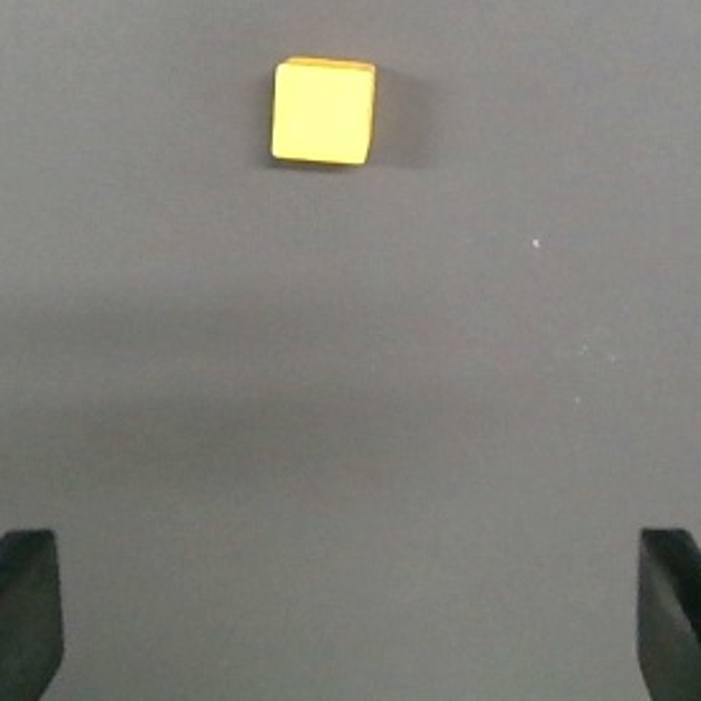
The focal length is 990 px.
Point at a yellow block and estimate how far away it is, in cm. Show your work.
Location: (322, 95)
Opposite edges: (318, 162), (327, 58)
Apparent size = √((327 - 318)² + (162 - 58)²) = 104 px
True size ≈ 5.6 cm
Distance = focal length × true size / apparent size = 990 × 5.6 / 104 = 53.3 cm
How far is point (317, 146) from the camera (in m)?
0.534
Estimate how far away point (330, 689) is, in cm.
65.2
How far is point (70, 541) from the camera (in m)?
0.633
